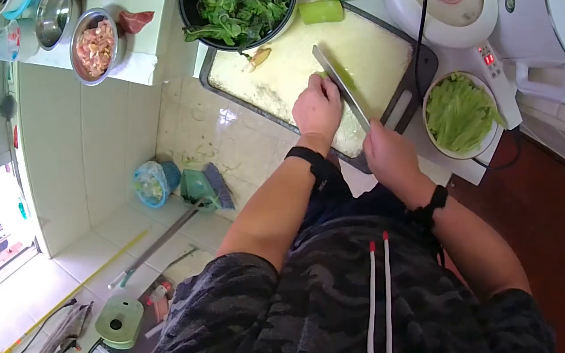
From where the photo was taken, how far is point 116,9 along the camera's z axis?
1.236ft

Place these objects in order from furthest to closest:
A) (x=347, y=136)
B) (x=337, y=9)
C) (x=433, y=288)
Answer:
(x=347, y=136)
(x=337, y=9)
(x=433, y=288)

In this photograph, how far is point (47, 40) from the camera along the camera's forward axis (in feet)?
1.29

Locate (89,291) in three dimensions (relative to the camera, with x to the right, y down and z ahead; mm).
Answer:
(-776, 472, 845)

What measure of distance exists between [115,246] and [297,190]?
3.907ft

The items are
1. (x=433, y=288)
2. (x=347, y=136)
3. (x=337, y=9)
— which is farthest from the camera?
(x=347, y=136)

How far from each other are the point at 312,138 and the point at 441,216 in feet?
0.80

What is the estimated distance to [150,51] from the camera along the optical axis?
1.337 ft

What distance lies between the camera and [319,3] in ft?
1.35

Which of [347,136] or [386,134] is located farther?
[347,136]

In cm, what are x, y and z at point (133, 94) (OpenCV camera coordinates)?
(-70.9, -41.1, 115.5)

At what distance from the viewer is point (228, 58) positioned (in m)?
0.52

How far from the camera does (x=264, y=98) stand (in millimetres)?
546

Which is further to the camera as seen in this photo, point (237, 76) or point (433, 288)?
point (237, 76)

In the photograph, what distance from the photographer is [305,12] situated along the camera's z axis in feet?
1.40

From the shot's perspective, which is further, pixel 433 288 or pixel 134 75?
pixel 134 75

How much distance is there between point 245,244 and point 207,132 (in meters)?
1.19

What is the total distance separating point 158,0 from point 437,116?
0.52 m

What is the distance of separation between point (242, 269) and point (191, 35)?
0.38 meters

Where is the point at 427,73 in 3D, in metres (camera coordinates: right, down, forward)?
(0.276, -0.190, 0.435)

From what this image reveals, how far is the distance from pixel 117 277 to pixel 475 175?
1.28 m

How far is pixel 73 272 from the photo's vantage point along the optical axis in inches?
34.91

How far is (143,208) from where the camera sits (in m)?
1.37
